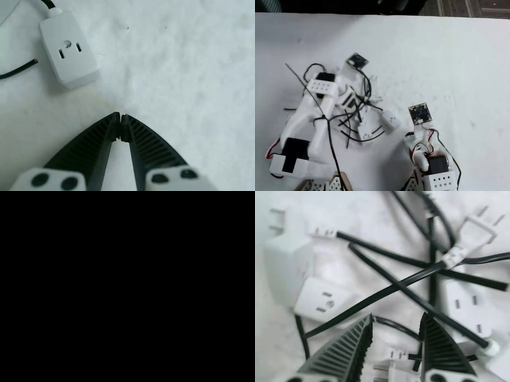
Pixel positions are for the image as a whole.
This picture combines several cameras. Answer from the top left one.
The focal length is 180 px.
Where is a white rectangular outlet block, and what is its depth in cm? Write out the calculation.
Location: (70, 49)
Opposite edges: (53, 15), (82, 84)
Span in the image = √((82 − 53)² + (84 − 15)²) = 75 px
Real span ≈ 5.3 cm
Distance from the camera = focal length × real span / span in the image = 180 × 5.3 / 75 = 12.7 cm
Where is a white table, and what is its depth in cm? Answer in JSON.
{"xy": [191, 60], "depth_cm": 14.7}
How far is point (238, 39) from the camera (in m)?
0.150
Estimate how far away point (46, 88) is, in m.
0.142
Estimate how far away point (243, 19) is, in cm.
15.2
